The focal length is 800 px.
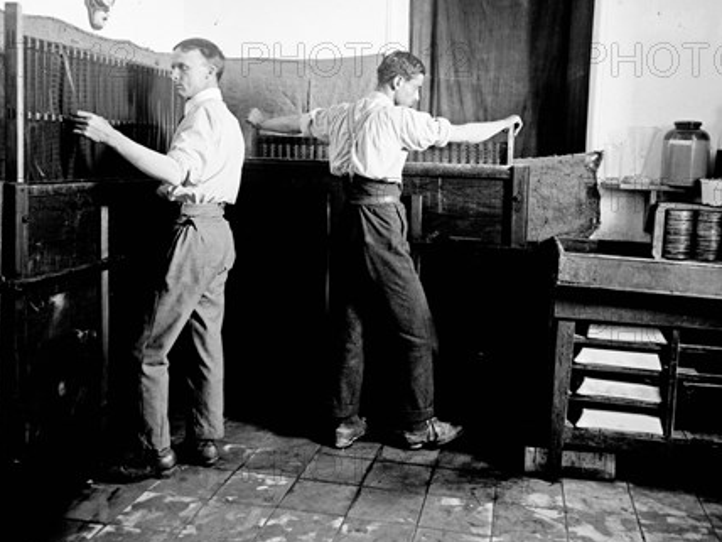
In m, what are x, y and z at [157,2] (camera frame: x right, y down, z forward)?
(-1.20, -1.58, 4.82)

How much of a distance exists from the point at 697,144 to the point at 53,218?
3.21 metres

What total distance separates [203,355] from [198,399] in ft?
0.66

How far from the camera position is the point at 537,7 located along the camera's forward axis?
4681 mm

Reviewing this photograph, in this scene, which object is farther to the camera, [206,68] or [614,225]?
[614,225]

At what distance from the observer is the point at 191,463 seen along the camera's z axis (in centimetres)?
367

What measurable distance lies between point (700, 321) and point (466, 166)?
1.43 meters

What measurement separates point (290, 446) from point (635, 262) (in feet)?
6.01

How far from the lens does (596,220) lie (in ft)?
14.7

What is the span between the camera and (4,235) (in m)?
3.03

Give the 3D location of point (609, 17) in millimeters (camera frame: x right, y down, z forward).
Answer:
(1390, -1413, 4409)

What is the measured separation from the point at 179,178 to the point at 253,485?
1.34 metres

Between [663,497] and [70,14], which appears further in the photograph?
[70,14]

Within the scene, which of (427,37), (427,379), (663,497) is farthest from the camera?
(427,37)

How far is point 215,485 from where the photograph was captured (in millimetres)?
3442

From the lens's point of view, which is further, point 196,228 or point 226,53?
point 226,53

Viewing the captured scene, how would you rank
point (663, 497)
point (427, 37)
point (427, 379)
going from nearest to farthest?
point (663, 497) → point (427, 379) → point (427, 37)

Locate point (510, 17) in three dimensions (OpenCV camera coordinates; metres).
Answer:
(0.89, -1.50, 4.73)

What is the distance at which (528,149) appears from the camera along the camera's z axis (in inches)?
189

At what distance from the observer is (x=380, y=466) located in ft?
12.1

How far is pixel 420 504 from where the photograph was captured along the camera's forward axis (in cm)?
327

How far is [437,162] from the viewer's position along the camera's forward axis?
4.25 m

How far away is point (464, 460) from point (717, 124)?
2.31 m
